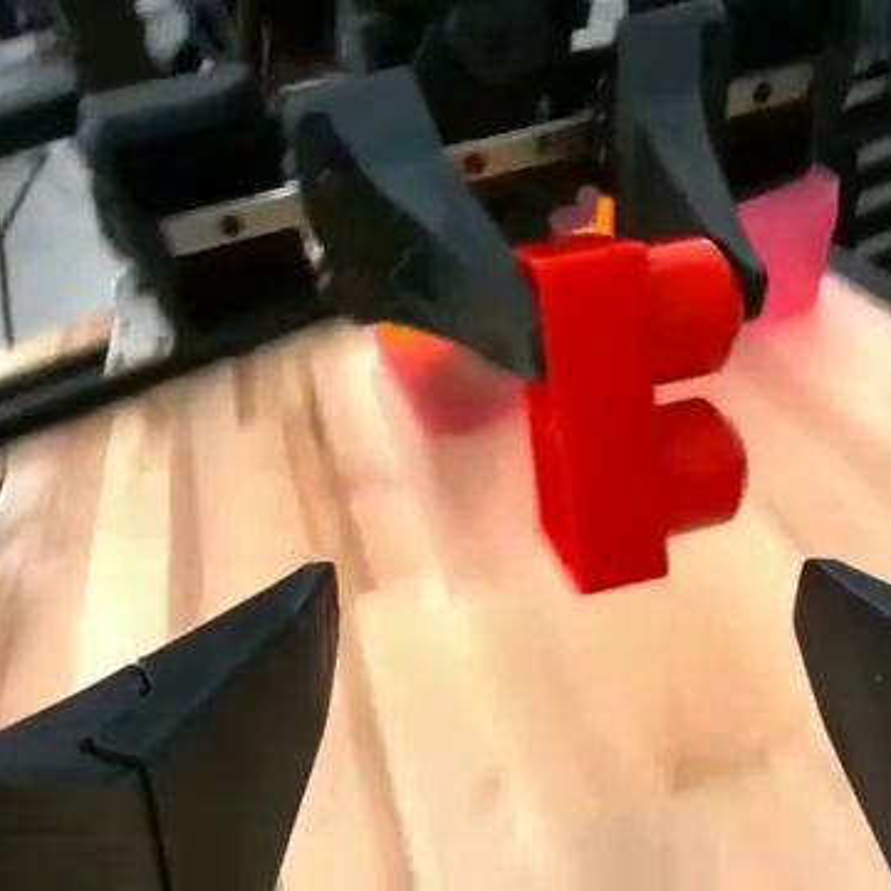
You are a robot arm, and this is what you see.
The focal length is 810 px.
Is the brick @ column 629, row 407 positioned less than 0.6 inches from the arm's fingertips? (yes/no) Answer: no
